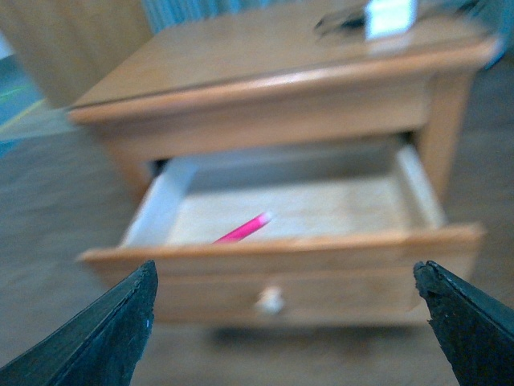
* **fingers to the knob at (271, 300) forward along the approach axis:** 5.9 inches.
